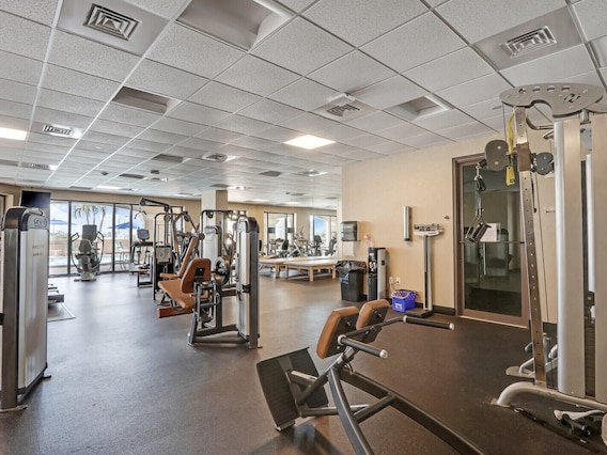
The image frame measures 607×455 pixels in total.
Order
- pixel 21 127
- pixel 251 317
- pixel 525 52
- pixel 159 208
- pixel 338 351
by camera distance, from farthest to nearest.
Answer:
pixel 159 208 > pixel 21 127 > pixel 251 317 > pixel 525 52 > pixel 338 351

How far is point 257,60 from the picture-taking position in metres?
3.03

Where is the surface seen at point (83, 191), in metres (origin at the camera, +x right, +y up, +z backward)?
(-7.24, 1.18, -11.20)

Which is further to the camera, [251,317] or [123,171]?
[123,171]

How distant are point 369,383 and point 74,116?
474 cm

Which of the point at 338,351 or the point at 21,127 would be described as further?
the point at 21,127

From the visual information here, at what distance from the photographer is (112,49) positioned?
2.84m

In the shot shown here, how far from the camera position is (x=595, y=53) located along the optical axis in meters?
2.94

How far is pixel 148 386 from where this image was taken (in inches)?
115

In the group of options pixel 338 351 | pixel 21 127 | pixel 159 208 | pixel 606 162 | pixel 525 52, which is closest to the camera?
pixel 338 351

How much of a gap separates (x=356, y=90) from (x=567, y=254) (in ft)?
8.01

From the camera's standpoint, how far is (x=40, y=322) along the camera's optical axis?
2934 mm

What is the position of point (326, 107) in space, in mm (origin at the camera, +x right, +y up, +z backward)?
(274, 1455, -4174)

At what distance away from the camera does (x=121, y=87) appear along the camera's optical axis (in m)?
3.56

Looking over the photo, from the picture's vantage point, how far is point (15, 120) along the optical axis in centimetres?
445

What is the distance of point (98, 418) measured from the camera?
2402mm

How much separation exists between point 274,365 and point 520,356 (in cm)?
295

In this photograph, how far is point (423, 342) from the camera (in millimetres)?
4217

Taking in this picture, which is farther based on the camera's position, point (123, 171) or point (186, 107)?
point (123, 171)

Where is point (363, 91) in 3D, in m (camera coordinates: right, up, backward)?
(0.64, 1.46, -3.70)

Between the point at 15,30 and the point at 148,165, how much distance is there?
4.94 meters

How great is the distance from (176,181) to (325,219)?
36.8 ft

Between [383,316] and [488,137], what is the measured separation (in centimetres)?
442
